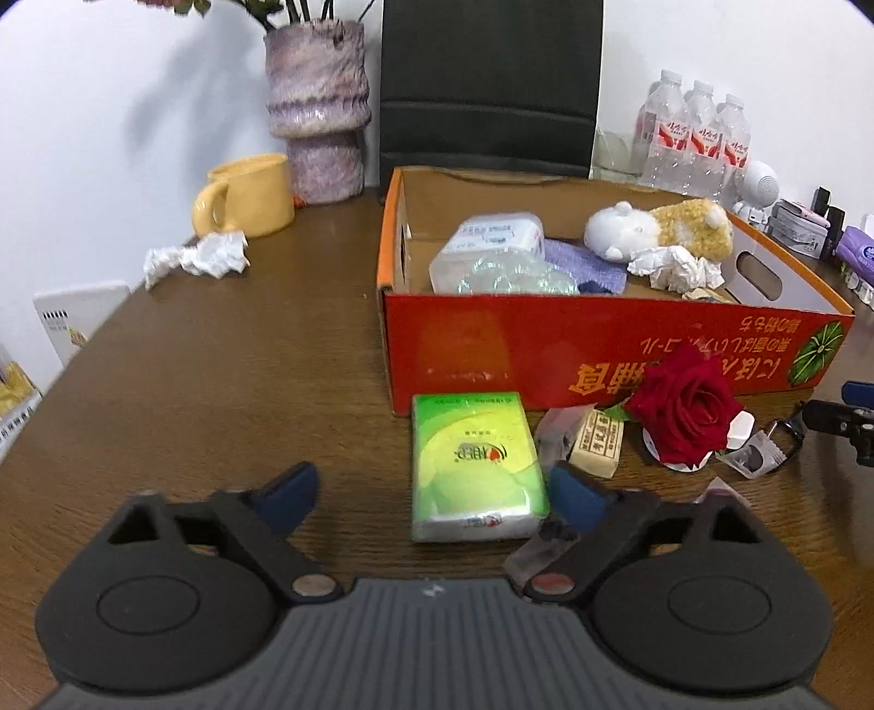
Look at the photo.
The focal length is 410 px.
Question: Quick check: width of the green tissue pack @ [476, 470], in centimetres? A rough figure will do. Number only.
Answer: 5

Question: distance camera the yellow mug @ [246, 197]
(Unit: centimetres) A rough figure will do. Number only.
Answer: 37

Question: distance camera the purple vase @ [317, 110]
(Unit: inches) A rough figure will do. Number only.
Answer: 15

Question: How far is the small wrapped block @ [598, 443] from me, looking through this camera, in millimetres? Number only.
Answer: 172

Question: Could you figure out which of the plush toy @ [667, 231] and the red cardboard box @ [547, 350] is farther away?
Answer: plush toy

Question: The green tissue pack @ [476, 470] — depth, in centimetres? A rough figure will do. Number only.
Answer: 15

